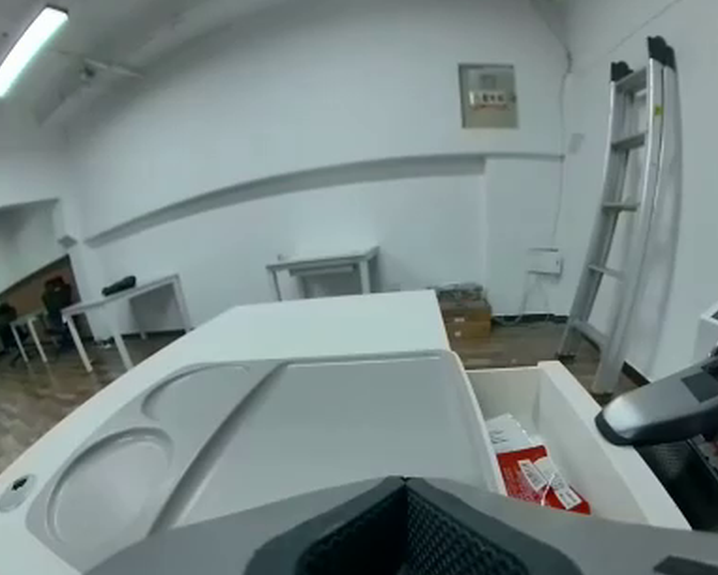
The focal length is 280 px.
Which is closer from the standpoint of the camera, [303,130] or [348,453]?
[348,453]

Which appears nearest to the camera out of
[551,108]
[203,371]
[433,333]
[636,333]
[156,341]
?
[203,371]

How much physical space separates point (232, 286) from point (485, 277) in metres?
2.51

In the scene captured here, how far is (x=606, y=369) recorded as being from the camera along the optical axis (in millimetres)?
1079

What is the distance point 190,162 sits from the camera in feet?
8.48

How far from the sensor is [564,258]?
6.663 ft

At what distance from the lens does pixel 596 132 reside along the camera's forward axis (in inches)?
58.78

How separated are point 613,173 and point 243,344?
1916mm

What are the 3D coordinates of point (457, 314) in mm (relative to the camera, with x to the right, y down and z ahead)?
(824, 216, 2280)

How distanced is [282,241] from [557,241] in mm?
2478

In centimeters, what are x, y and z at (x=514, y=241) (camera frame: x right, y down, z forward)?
(131.2, -43.5, 223.7)

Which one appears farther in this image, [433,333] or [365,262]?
[365,262]

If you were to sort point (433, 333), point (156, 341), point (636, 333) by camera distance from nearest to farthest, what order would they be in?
point (433, 333) → point (636, 333) → point (156, 341)

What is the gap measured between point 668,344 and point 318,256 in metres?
2.25

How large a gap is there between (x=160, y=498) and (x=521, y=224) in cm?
262.8

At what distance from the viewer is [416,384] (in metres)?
0.17

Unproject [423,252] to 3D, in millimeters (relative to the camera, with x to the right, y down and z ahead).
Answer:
(567, -318, 2491)

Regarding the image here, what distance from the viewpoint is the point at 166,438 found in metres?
0.14

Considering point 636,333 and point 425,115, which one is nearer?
point 636,333

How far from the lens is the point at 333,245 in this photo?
2631mm

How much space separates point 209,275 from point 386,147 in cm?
215.6

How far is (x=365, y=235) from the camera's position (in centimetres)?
255.2

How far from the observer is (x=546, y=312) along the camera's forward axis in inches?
90.23
